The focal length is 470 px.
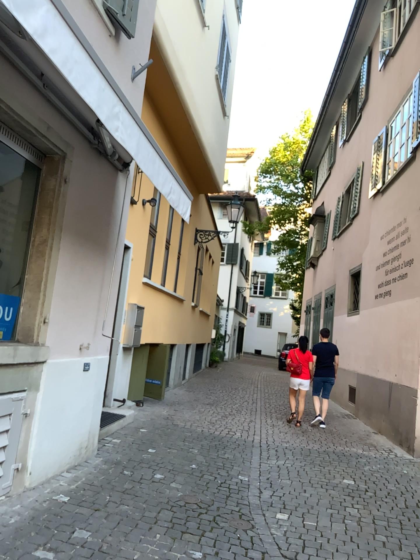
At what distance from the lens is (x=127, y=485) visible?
12.9 ft

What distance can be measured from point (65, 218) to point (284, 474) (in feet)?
10.8

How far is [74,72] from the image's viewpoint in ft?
7.10

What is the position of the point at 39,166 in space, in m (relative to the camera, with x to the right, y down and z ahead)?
(-1.39, -0.88, 3.82)

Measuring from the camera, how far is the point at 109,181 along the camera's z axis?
4.62m

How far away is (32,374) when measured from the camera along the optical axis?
349 centimetres

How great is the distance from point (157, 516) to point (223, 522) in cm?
50

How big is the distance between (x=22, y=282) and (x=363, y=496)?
11.9 feet

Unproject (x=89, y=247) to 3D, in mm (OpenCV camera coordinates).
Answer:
(-1101, -246, 4312)

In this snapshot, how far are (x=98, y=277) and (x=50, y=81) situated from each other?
185 centimetres

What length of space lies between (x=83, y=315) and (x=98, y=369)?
624 millimetres

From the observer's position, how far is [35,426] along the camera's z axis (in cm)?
356

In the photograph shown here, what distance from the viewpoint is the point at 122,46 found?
4.51 m

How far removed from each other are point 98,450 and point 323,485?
2.25 m

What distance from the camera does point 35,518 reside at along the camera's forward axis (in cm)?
310

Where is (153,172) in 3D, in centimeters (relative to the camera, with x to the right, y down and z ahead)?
(-41, -74, 341)

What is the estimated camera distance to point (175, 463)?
4.66 metres

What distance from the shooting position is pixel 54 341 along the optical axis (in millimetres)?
3807
